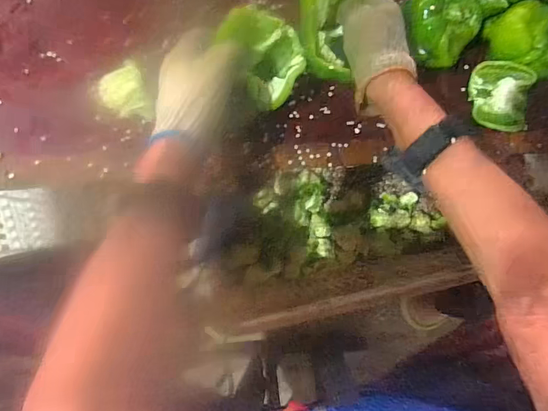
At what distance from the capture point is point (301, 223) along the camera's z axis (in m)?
0.748

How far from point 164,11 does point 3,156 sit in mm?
225

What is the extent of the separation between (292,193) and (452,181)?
429 millimetres

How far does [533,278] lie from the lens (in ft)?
0.938

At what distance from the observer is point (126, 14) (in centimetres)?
43.2

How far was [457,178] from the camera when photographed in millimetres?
331

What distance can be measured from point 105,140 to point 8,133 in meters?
0.097

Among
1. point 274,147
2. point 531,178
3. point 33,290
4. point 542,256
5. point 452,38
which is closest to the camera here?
point 542,256

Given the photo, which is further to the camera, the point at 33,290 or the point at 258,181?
the point at 258,181

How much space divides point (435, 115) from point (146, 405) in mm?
312

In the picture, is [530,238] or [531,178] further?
[531,178]

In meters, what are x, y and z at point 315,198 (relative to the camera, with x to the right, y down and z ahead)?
(0.079, -0.014, 0.754)

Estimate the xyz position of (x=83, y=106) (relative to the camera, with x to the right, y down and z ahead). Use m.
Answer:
(-0.202, -0.105, 0.429)

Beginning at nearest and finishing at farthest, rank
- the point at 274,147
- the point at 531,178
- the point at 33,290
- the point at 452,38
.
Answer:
the point at 33,290
the point at 452,38
the point at 531,178
the point at 274,147

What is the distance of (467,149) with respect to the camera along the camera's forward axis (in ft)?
1.057

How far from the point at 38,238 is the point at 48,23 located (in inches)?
14.53

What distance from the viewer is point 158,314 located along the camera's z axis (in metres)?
0.298

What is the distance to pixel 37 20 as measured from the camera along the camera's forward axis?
429mm

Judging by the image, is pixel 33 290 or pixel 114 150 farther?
pixel 114 150

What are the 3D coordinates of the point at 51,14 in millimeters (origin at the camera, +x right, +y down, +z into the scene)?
(-236, -203, 430)

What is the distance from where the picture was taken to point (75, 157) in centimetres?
42.4

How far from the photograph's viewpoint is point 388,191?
31.19 inches

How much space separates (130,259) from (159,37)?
0.265m
